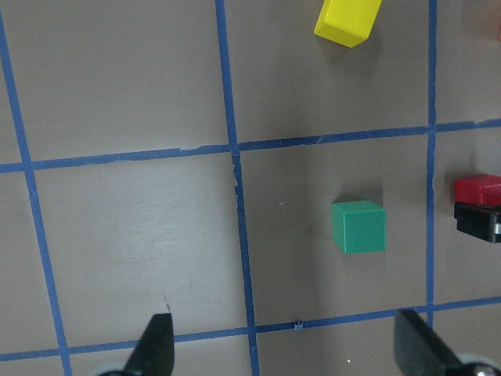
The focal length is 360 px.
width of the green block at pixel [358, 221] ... 6.2 centimetres.
